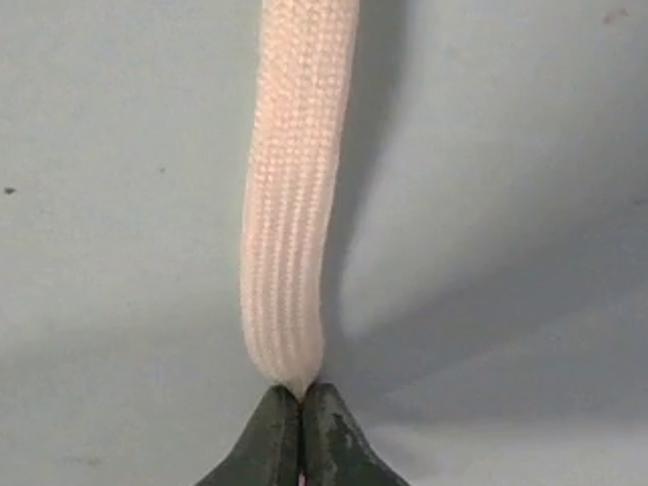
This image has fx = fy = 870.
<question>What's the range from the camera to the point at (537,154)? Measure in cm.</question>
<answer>The point at (537,154) sits 12.1 centimeters from the camera.</answer>
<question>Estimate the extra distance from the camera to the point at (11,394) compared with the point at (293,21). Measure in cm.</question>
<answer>Along the depth axis, the point at (11,394) lies beyond the point at (293,21) by 4.0 centimeters.</answer>
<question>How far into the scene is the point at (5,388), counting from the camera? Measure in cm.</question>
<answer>The z-distance from the camera to the point at (5,388) is 14.3 centimeters.</answer>
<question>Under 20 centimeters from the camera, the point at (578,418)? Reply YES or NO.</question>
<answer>YES</answer>
